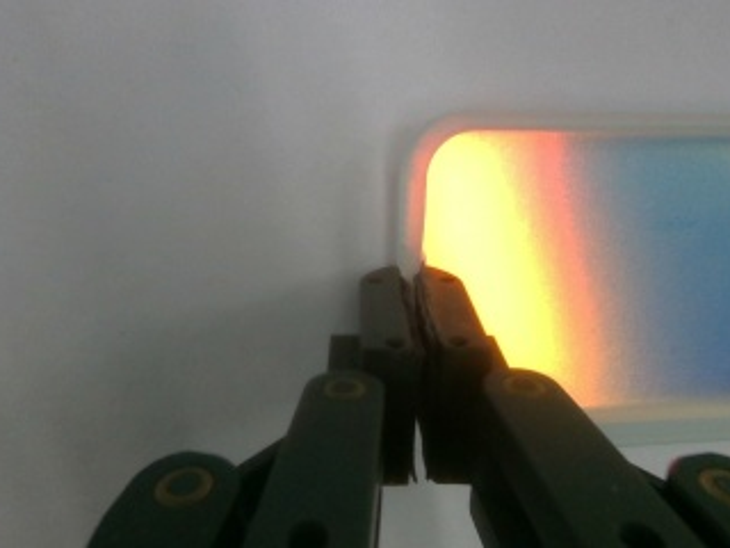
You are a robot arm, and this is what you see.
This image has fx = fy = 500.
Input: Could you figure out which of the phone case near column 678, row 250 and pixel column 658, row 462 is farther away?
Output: pixel column 658, row 462
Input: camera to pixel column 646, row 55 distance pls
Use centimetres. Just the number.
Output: 11.1
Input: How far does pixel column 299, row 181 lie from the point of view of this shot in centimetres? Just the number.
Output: 10.8
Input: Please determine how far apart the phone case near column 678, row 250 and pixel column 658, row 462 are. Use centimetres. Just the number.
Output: 5.9
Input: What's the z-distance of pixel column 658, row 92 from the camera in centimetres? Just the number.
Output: 11.4
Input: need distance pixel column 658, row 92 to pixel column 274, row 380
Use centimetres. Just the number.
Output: 11.2
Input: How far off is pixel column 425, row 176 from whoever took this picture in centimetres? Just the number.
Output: 11.0
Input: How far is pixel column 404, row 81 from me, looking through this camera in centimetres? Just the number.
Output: 10.5
